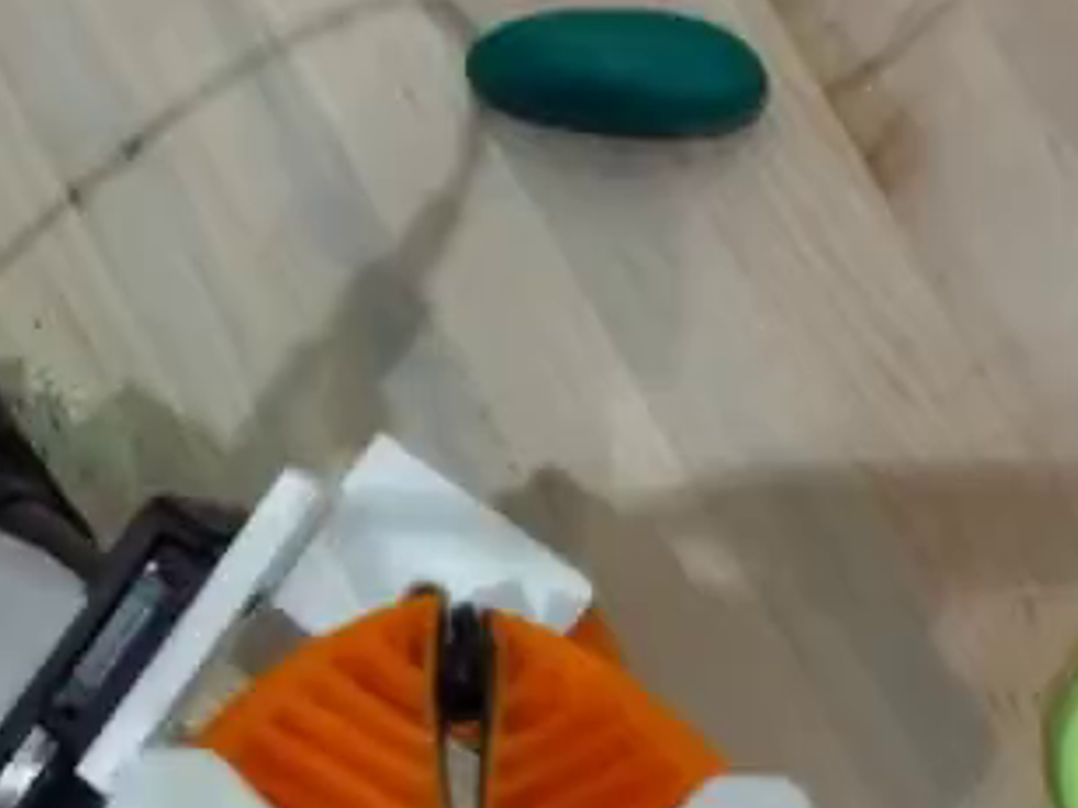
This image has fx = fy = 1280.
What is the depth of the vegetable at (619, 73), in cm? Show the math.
Real size ≈ 8.8 cm
Endpoints: (467, 73), (764, 73)
Size in pixels = 764 - 467 = 297 px
Distance = focal length × real size / size in pixels = 1280 × 8.8 / 297 = 37.9 cm
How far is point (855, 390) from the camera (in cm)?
39.0
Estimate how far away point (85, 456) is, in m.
0.45
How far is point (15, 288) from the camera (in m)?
0.45
